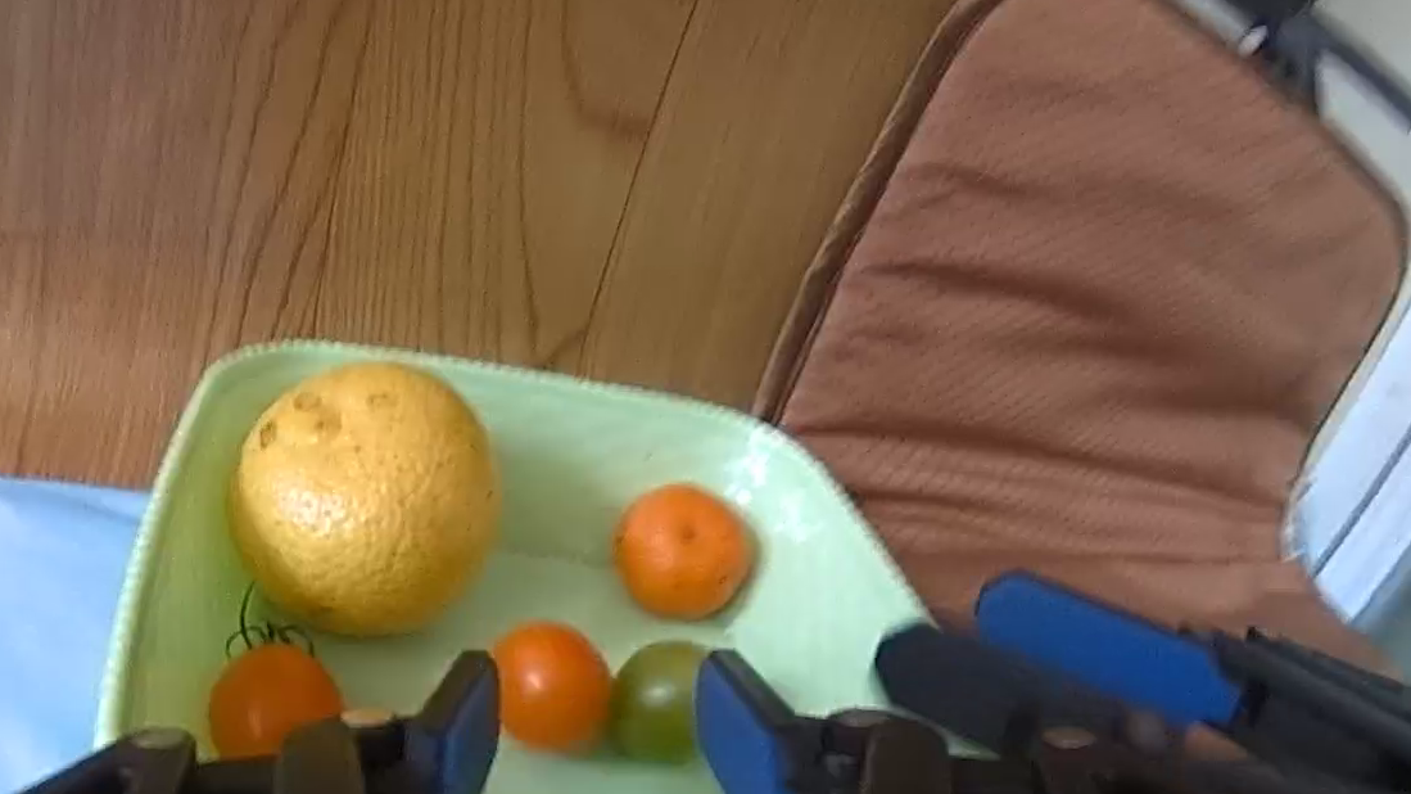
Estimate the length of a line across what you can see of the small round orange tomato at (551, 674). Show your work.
Real span ≈ 3.0 cm
Edge pixels: (551, 622), (551, 753)
Span in pixels = 753 - 622 = 131 px
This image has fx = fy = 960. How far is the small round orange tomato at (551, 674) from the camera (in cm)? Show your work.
Depth = focal length * real span / span in pixels = 960 * 3.0 / 131 = 22.0 cm
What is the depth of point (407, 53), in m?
0.243
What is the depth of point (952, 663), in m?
0.150
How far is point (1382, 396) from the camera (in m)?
0.452
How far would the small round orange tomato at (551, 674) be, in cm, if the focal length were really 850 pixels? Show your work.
Depth = focal length * real span / span in pixels = 850 * 3.0 / 131 = 19.5 cm
